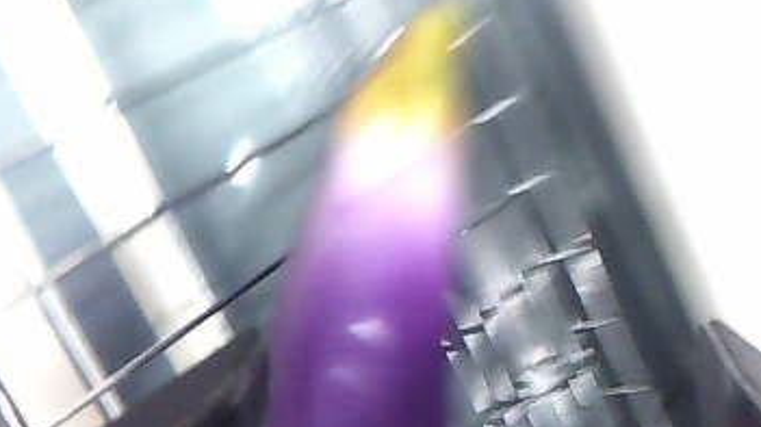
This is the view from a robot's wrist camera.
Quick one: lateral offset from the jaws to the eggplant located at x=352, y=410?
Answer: left by 2.4 cm
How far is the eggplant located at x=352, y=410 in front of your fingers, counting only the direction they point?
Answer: 4.2 cm
